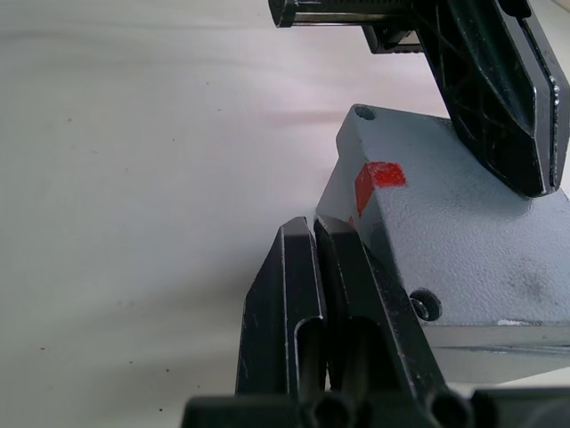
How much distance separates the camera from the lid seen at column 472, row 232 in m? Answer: 0.091 meters
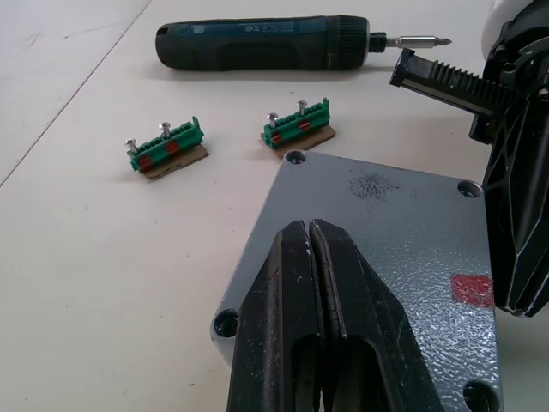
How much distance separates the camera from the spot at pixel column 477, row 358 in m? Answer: 0.083 meters
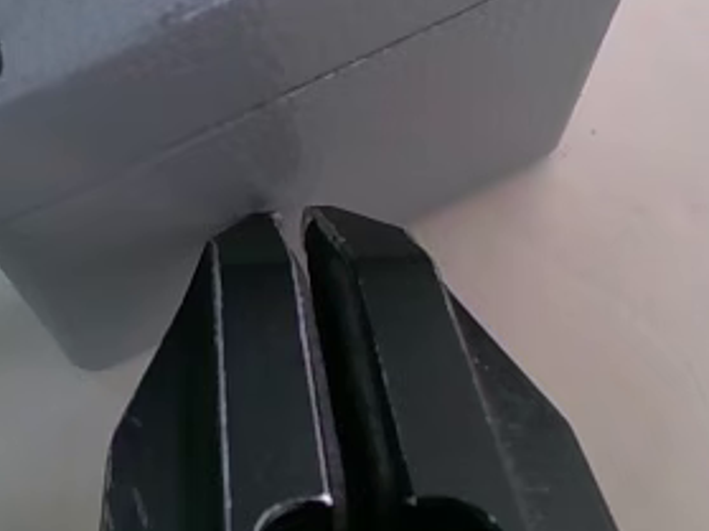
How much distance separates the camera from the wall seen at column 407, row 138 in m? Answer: 0.101 meters
